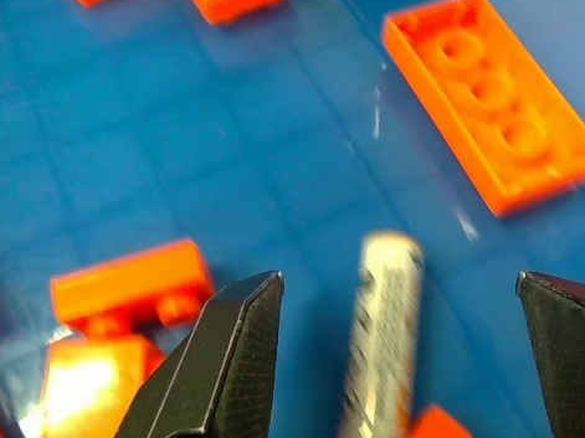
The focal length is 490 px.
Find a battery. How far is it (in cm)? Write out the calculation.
Location: (378, 341)
Opposite edges: (350, 344), (416, 352)
Size in pixels = sqrt((416 - 350)^2 + (352 - 344)^2) = 66 px
Real size: about 1.5 cm
Distance from the camera = focal length * real size / size in pixels = 490 * 1.5 / 66 = 11.1 cm
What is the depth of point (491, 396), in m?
0.111
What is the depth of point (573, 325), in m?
0.079
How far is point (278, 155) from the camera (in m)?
0.139
